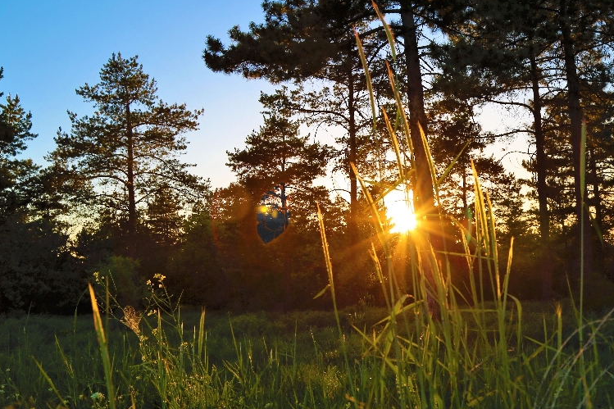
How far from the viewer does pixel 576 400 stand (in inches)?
65.7

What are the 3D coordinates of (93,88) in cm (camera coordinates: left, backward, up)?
(1060, -2624, 573)

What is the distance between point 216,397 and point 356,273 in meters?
18.3

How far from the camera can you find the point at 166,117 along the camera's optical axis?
26298 mm

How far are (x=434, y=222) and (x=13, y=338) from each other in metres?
9.98

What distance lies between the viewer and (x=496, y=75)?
1044 centimetres

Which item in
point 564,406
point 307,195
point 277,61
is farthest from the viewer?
point 307,195

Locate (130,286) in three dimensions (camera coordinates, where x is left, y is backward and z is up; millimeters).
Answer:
(4311, -12738, -2021)

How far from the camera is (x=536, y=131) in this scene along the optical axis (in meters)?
17.2

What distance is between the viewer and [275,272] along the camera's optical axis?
2512cm

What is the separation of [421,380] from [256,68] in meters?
11.0

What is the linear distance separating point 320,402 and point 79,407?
1.14 meters

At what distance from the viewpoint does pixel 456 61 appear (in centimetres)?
995

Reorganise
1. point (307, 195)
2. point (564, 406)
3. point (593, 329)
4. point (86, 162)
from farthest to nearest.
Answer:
point (86, 162) > point (307, 195) > point (564, 406) > point (593, 329)

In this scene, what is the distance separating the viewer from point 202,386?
7.06 feet

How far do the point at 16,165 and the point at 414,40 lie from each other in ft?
66.7

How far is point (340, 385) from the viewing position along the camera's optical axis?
228 centimetres

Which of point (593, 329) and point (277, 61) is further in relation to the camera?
point (277, 61)

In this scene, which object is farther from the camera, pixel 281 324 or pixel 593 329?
pixel 281 324

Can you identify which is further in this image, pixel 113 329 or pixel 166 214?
pixel 166 214

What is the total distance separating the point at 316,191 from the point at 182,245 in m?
9.75

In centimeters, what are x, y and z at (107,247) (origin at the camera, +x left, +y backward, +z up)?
(904, -2377, -196)

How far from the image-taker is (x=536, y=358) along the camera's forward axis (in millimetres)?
2525
